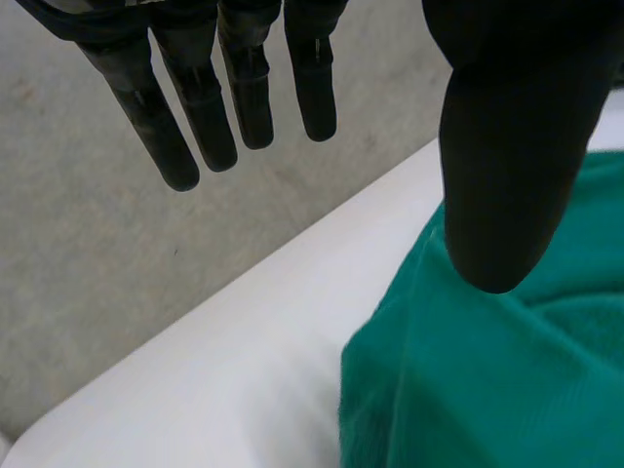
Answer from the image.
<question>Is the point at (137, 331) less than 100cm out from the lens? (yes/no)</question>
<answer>Yes.</answer>
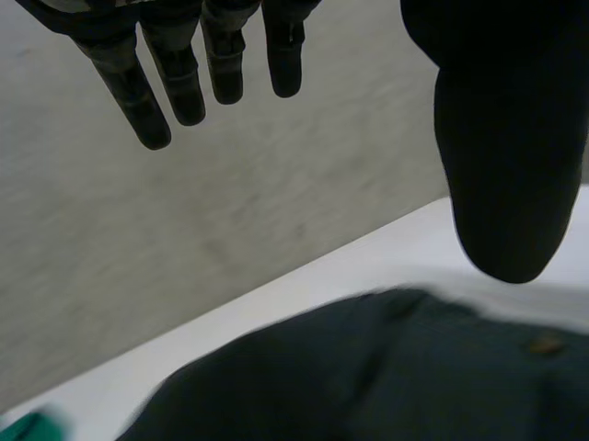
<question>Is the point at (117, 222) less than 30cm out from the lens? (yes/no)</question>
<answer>No.</answer>
